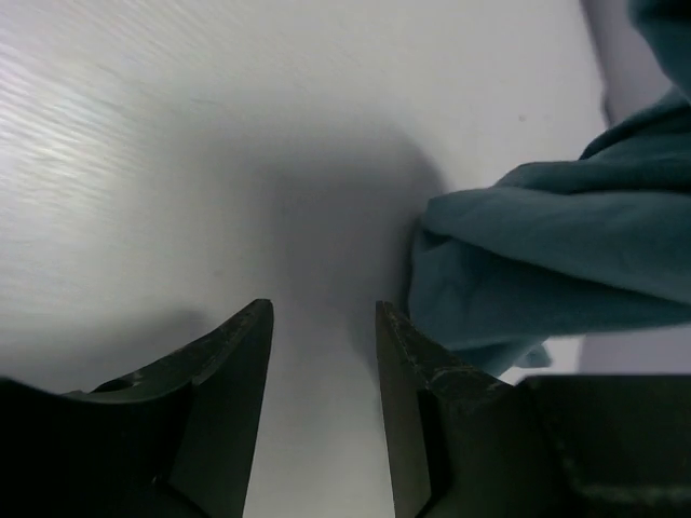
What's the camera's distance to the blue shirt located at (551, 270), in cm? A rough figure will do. 18
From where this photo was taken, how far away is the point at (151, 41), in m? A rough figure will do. 0.16
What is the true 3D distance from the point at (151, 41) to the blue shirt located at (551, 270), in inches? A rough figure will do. 7
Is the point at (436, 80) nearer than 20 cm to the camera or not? Nope.
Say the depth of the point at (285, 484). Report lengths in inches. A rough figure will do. 9
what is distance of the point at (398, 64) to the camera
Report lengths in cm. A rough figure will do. 27
